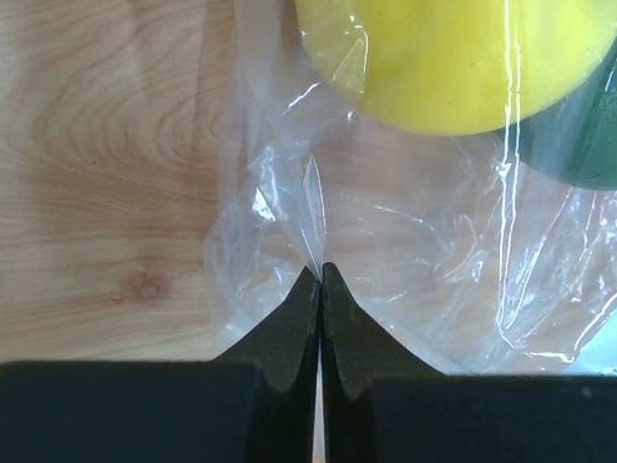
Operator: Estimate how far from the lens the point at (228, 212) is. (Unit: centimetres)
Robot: 16.3 cm
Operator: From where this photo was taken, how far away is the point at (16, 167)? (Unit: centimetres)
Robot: 12.5 cm
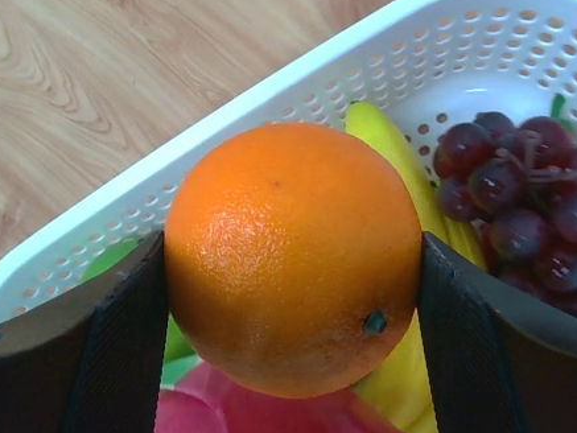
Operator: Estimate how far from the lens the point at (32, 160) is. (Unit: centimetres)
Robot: 35.0 cm
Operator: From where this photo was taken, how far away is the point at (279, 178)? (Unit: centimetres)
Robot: 11.6 cm
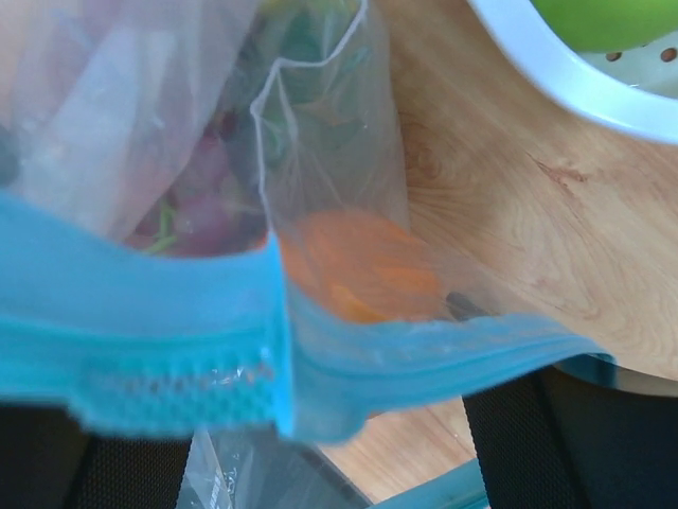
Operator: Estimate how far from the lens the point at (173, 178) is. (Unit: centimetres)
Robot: 19.4 cm
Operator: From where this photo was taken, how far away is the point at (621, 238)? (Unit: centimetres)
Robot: 19.1 cm
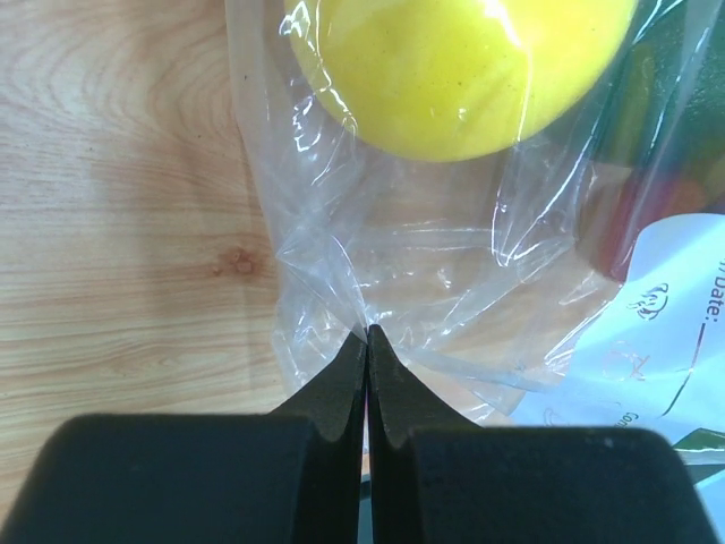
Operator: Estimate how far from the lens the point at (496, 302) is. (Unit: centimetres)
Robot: 21.0 cm
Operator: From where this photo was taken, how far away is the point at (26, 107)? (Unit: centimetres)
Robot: 11.0 cm
